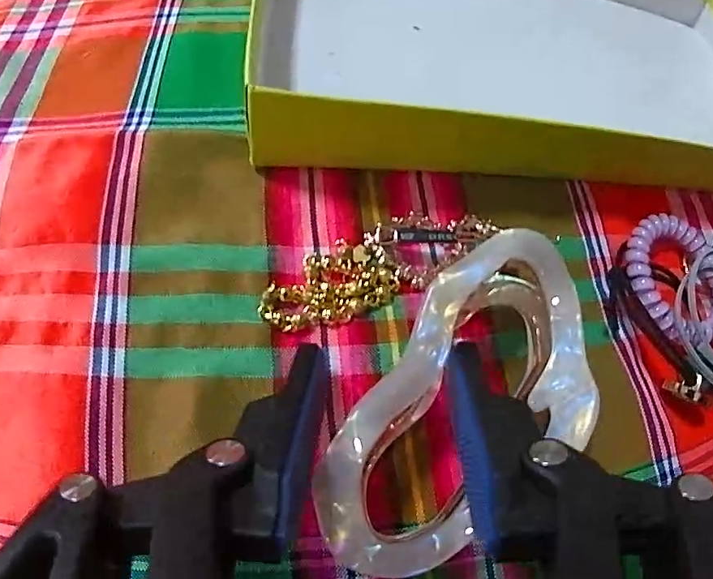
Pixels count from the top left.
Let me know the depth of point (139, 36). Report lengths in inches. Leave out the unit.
6.9

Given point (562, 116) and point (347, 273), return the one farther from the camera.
point (562, 116)

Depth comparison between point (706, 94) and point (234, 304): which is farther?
point (706, 94)

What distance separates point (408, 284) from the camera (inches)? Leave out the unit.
5.9

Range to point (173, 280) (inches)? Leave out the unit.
5.5

